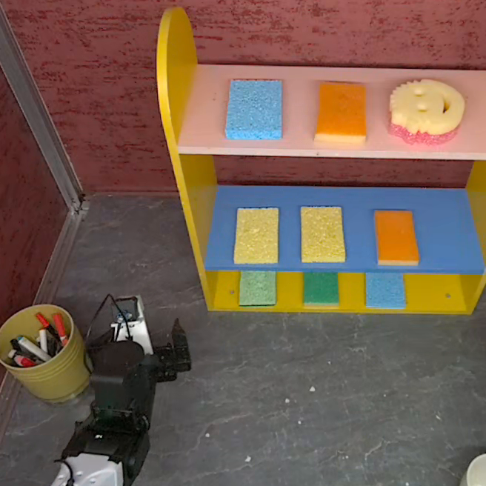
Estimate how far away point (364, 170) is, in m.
1.22
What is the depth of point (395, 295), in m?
1.04
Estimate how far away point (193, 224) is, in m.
0.85
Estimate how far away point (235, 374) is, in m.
0.96
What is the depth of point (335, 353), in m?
0.99
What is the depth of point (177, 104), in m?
0.80
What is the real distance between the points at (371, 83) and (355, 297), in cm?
40.6
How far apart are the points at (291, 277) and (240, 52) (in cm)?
43.8
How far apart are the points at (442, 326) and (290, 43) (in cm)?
59.9
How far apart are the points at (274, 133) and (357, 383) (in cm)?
47.3
